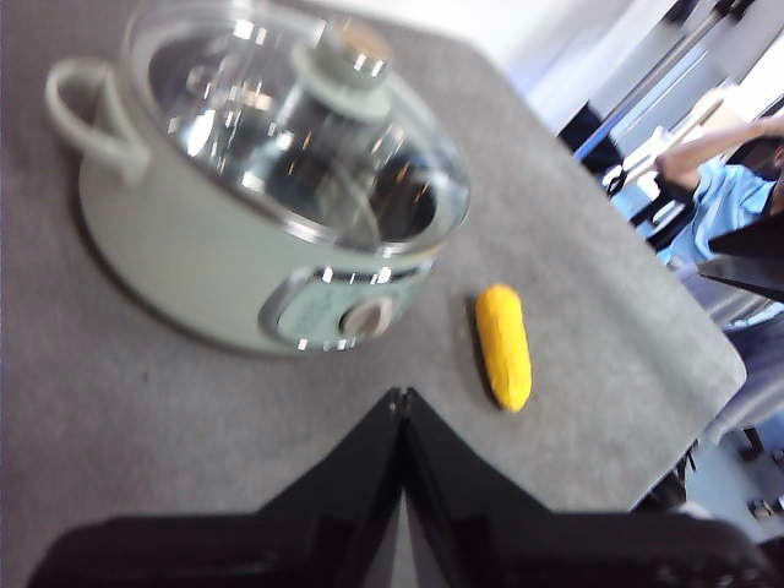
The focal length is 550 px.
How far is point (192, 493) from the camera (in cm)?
32.1
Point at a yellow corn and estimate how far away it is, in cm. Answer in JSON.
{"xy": [499, 309], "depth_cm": 53.5}
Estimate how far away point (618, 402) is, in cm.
60.8
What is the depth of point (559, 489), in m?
0.480
